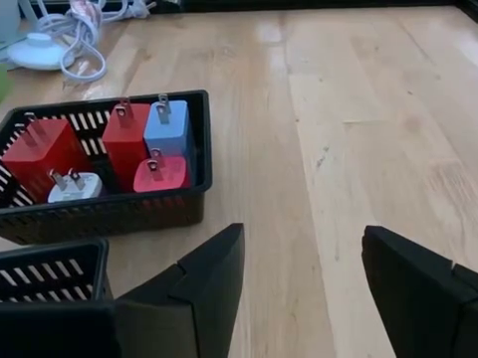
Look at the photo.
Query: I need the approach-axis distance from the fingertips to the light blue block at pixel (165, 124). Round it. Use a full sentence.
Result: Depth-wise, along the approach, the light blue block at pixel (165, 124) lies in front of the fingers by 13 cm.
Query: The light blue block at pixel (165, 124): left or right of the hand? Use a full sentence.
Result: Compared with the jaws, the light blue block at pixel (165, 124) is off to the left.
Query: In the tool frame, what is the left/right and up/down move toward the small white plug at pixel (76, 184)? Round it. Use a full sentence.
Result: The alignment correction needed for the small white plug at pixel (76, 184) in gripper coordinates is 14 cm left and 2 cm down.
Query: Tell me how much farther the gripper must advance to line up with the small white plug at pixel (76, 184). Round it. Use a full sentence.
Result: The along-axis distance from the fingertips to the small white plug at pixel (76, 184) works out to 10 cm.
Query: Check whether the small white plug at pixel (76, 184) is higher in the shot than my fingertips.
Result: Yes.
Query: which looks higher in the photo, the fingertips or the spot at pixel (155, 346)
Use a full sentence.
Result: The fingertips are higher in the photo.
